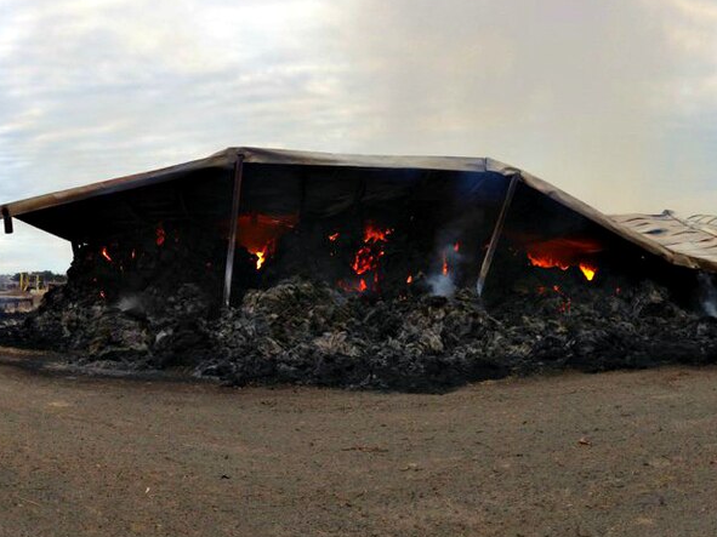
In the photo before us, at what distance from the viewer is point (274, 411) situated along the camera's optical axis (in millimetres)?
8364

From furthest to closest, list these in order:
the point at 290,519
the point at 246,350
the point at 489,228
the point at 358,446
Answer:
the point at 489,228, the point at 246,350, the point at 358,446, the point at 290,519

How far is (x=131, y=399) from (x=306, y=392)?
2105 mm

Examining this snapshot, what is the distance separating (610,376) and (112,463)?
6708mm

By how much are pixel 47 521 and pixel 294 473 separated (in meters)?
1.89

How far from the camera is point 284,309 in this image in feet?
39.4

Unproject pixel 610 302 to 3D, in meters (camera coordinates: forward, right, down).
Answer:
(14.11, 4.75, 0.64)

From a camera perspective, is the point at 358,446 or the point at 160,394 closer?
the point at 358,446

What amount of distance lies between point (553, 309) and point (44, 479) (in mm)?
9730

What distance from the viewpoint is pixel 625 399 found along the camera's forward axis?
846cm

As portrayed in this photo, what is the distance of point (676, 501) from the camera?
16.9 feet

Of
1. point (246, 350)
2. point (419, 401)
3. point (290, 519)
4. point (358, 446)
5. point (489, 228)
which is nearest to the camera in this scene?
point (290, 519)

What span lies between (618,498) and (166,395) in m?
5.70

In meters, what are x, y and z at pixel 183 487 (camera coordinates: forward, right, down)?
(5.50, -1.27, 1.59)

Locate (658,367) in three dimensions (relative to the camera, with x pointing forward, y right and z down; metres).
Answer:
(10.52, 4.20, 1.39)

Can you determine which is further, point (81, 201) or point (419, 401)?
point (81, 201)

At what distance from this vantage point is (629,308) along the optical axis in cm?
1423

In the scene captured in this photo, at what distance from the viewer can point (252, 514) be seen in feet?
16.5

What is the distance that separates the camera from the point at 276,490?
5.54 m

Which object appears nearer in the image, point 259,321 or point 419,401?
point 419,401

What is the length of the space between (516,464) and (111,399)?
196 inches

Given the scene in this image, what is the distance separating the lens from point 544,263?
14.8 meters

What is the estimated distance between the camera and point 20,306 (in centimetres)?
2985
